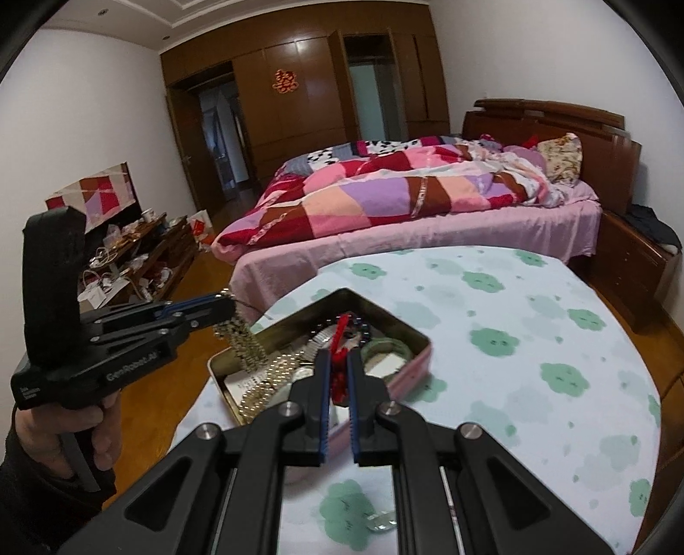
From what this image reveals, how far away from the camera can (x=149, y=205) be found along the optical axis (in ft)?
6.514

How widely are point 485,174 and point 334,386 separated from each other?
1.299 metres

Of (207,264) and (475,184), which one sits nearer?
(475,184)

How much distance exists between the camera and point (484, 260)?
411 millimetres

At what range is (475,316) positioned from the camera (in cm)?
32.0

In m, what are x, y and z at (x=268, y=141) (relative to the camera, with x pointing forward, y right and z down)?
(2.893, -0.896, -1.697)

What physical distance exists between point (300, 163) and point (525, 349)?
1919 mm

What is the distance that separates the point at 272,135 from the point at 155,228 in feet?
6.196

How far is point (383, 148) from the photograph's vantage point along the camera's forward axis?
1970mm

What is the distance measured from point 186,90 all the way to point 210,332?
11.695 ft

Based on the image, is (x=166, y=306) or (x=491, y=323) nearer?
(x=166, y=306)

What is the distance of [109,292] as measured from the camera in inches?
41.34

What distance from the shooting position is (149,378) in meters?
1.051

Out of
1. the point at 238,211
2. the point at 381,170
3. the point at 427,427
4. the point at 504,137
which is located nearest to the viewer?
the point at 427,427

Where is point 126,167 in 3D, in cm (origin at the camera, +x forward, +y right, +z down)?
(150.6, -177.2, -95.2)

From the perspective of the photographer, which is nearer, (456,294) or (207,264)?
(456,294)

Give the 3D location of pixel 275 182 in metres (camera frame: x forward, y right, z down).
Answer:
(1.603, -0.424, -0.621)

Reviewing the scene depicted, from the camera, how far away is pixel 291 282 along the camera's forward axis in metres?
0.939

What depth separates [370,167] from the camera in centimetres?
116.0

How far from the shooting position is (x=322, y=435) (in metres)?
0.069

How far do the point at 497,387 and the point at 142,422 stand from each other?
4.445ft

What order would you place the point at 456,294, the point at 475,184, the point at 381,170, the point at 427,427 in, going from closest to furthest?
the point at 427,427 < the point at 456,294 < the point at 475,184 < the point at 381,170

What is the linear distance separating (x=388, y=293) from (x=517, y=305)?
0.195 meters
